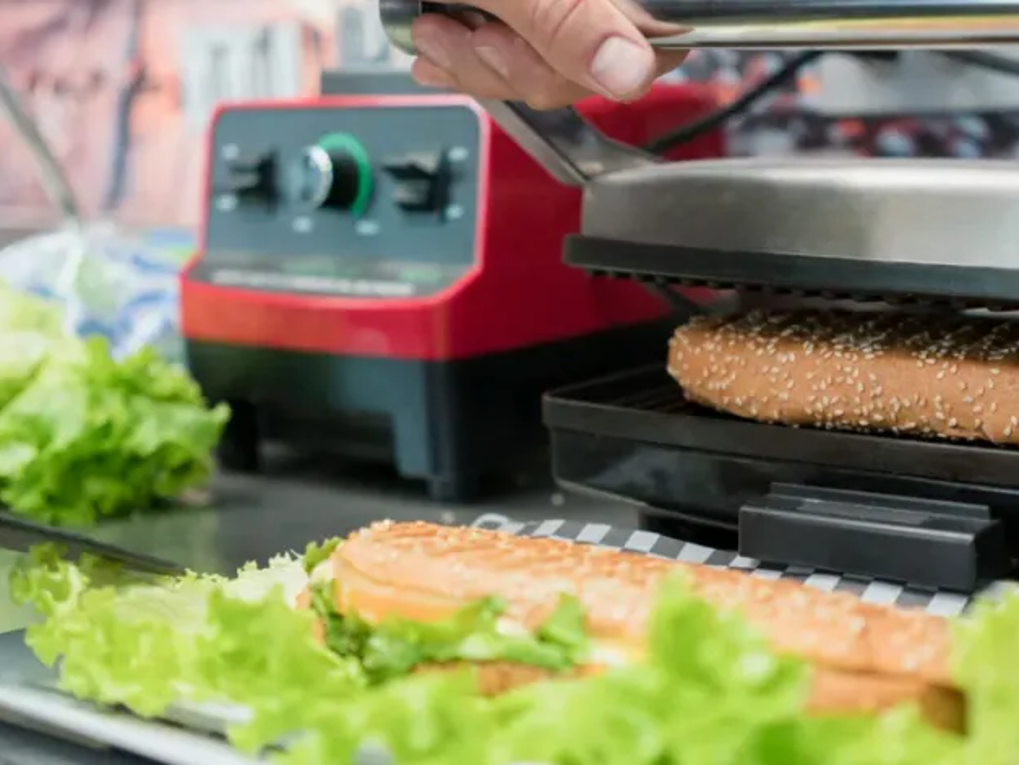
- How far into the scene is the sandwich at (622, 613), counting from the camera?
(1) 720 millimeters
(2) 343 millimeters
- 1
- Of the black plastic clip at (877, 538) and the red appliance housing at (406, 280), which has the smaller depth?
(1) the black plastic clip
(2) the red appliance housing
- 1
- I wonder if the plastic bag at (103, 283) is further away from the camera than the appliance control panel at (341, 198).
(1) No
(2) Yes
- 2
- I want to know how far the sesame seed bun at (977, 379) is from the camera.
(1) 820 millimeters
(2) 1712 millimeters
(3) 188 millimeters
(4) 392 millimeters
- 1
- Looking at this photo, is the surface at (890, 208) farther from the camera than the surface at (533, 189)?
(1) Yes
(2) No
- 2
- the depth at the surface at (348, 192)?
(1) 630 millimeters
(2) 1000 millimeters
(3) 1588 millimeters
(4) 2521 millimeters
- 2
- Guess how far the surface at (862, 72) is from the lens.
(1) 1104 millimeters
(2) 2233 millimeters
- 1
